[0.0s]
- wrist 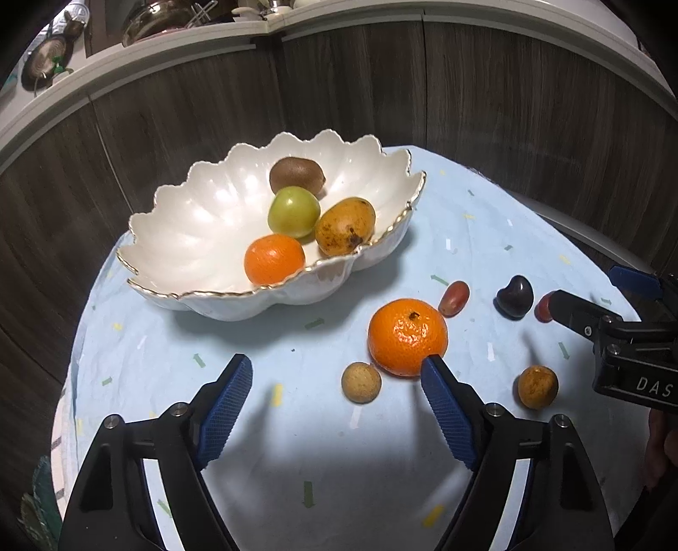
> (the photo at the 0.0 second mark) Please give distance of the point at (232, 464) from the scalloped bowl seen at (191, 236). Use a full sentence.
A string stretched from the point at (232, 464) to the scalloped bowl seen at (191, 236) would measure 9.2 inches.
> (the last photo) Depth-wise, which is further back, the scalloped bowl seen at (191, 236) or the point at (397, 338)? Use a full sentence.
Between the scalloped bowl seen at (191, 236) and the point at (397, 338), the more distant from the lens is the scalloped bowl seen at (191, 236).
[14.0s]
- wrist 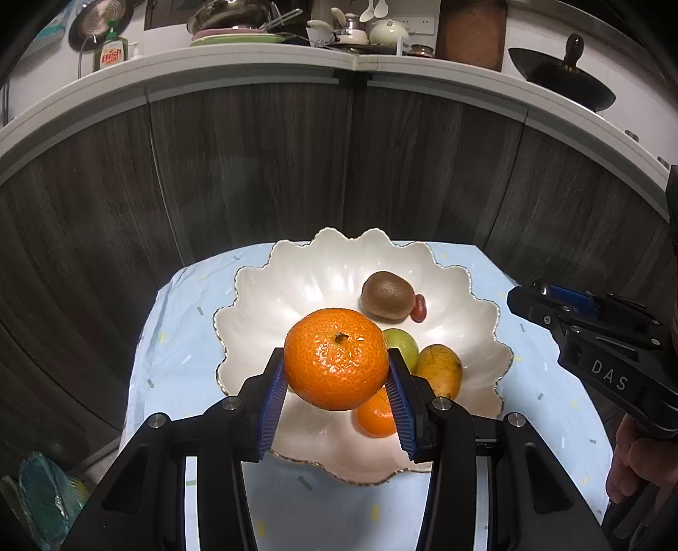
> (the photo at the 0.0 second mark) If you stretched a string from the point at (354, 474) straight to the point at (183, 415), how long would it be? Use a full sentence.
Measured in 3D, the distance from the point at (354, 474) to the point at (183, 415) is 3.6 inches.
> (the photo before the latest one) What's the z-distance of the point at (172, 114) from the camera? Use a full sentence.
The distance between the lens and the point at (172, 114) is 13.7 inches.
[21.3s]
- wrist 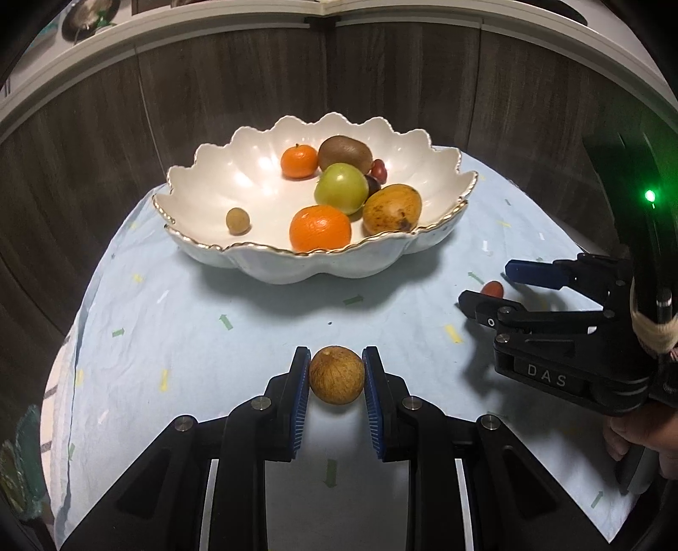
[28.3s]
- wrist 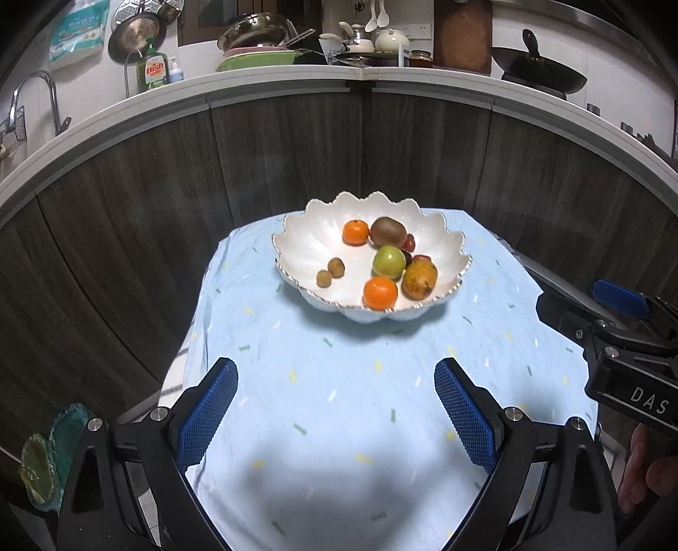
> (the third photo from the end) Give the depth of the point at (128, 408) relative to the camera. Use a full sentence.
From the lens, the point at (128, 408) is about 7.4 inches away.
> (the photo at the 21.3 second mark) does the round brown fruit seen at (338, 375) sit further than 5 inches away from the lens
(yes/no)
No
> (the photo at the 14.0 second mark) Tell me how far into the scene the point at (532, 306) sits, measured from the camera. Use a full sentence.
Along the camera's viewing axis, the point at (532, 306) is 5.0 inches out.
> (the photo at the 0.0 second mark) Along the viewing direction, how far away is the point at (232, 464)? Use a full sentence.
As far as I can tell, the point at (232, 464) is 4.5 inches from the camera.
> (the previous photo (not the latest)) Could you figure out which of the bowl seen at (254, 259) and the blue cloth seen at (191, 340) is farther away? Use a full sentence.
For the bowl seen at (254, 259) versus the blue cloth seen at (191, 340), the deeper object is the blue cloth.
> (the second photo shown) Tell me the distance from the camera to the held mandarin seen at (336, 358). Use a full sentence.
Measured from the camera, the held mandarin seen at (336, 358) is 3.7 inches away.
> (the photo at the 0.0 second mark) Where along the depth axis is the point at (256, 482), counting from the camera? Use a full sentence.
The depth of the point at (256, 482) is 4.2 inches.
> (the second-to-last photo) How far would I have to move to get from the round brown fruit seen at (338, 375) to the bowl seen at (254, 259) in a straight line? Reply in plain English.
Straight-line distance, the round brown fruit seen at (338, 375) to the bowl seen at (254, 259): 2.6 inches.
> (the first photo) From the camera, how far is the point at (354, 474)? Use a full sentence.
The distance from the camera to the point at (354, 474) is 4.3 inches.
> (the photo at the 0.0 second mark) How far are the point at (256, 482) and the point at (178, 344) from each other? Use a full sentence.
The real-world distance between the point at (256, 482) and the point at (178, 344) is approximately 4.8 inches.
